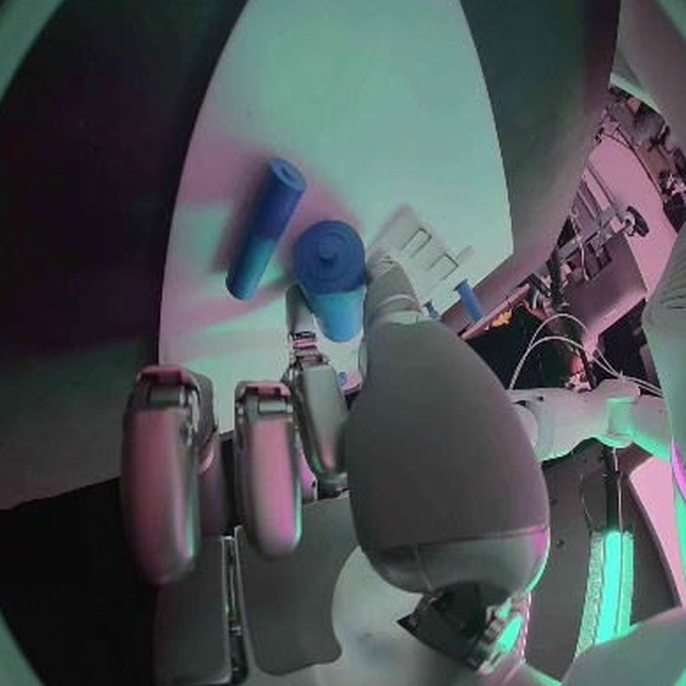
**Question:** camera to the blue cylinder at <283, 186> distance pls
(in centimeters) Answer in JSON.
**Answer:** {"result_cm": 7}

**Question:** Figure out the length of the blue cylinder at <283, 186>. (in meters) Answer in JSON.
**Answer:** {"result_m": 0.05}

